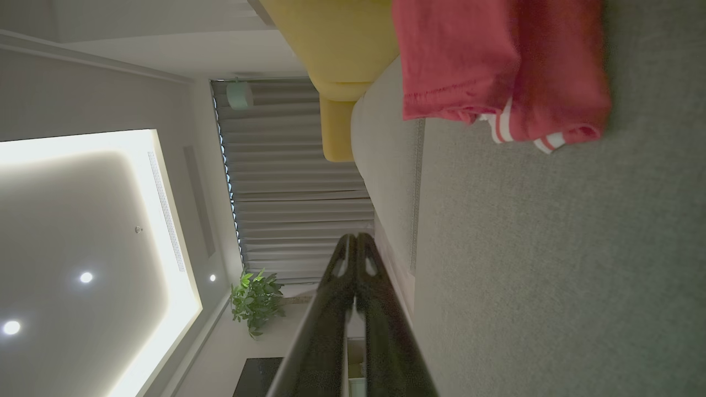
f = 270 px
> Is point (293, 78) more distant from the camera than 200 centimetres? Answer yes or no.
Yes
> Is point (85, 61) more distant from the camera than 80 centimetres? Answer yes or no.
Yes
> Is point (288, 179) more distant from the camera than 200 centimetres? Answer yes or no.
Yes
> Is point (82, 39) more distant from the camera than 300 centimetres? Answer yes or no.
No
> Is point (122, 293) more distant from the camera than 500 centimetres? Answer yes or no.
No
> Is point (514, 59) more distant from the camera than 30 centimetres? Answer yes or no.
No
